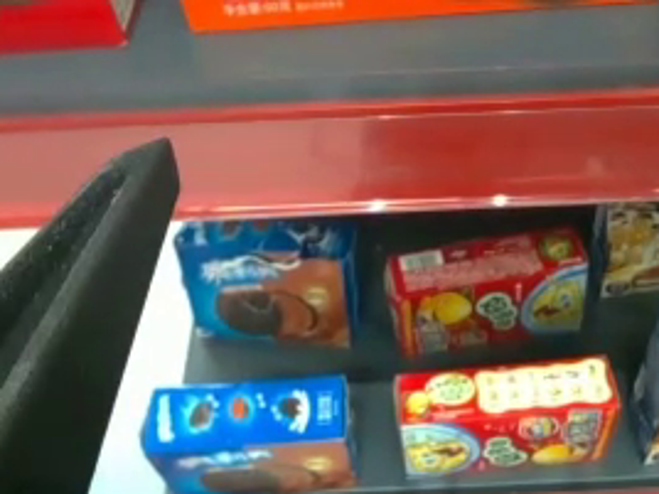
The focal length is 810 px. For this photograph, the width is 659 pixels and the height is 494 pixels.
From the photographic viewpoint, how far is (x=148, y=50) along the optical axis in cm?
28.3

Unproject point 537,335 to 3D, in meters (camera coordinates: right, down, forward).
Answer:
(0.157, 0.068, 0.612)

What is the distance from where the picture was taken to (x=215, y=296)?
61.7 centimetres

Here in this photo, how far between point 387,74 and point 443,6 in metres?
0.04

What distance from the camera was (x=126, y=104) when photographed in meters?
0.28

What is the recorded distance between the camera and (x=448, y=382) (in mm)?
549

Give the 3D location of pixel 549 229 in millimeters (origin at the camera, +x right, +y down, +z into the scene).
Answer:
(154, -12, 564)

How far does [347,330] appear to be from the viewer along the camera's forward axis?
0.62m

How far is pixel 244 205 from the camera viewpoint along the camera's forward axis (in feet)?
0.92

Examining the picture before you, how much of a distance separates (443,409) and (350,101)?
324 mm

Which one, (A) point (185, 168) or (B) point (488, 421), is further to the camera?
(B) point (488, 421)

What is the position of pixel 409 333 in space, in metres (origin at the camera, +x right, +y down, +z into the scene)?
(0.059, 0.064, 0.608)

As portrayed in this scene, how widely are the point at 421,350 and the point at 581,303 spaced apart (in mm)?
127

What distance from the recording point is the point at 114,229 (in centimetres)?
10.7

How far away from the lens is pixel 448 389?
0.55 m

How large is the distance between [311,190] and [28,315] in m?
0.18

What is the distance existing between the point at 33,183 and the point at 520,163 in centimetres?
16.4

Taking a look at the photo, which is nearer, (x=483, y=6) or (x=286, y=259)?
(x=483, y=6)

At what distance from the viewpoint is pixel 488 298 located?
57.5 cm

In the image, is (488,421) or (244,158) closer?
(244,158)

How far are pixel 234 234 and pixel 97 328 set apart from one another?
1.600 ft
